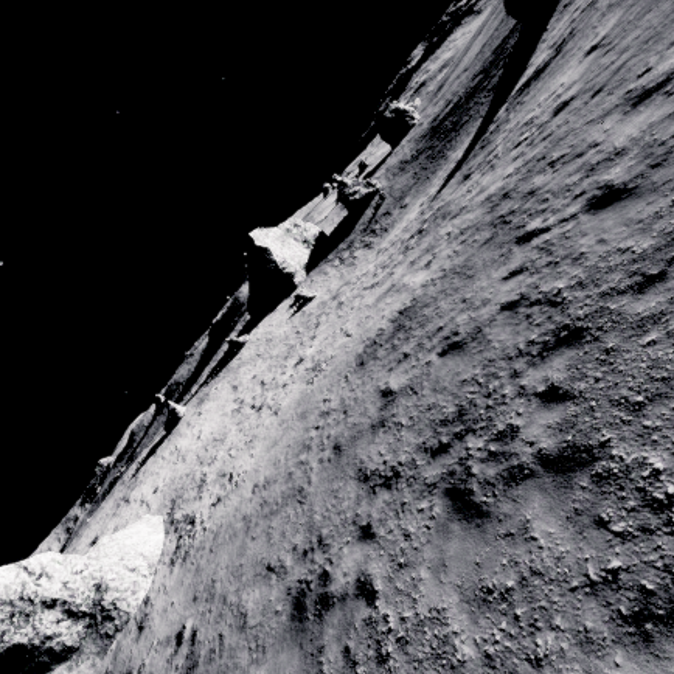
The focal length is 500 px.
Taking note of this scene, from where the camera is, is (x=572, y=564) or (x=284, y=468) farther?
(x=284, y=468)

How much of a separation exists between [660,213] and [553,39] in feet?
81.1

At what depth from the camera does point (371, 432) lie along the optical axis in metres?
11.3

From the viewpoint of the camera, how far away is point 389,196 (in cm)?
4925

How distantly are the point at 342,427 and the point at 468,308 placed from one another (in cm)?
469

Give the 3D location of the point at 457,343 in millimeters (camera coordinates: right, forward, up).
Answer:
(2590, 10354, -143)

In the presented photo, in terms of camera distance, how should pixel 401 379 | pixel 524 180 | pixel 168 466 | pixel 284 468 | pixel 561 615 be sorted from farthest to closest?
pixel 168 466 → pixel 284 468 → pixel 524 180 → pixel 401 379 → pixel 561 615

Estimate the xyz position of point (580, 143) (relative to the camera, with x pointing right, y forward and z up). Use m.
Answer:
(5.83, 11.39, 4.62)

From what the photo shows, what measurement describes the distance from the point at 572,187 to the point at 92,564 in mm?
18997

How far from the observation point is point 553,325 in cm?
765

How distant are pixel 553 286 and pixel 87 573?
57.6ft

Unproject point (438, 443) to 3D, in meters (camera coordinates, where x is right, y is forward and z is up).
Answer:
(1.80, 8.51, -1.84)

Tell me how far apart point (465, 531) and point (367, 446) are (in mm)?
4603

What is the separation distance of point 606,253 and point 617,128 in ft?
14.2

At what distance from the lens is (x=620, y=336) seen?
6166 mm

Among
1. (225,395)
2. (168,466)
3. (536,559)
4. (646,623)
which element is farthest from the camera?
(225,395)

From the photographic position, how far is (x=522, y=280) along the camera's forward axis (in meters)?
9.53

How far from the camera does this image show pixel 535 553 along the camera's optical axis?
5.37 m

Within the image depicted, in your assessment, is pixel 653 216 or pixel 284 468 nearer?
pixel 653 216

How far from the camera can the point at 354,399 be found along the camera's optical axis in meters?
13.9

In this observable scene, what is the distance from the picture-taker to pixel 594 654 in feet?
13.8

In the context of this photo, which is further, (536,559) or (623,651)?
(536,559)

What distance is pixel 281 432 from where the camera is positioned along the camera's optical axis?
1845cm
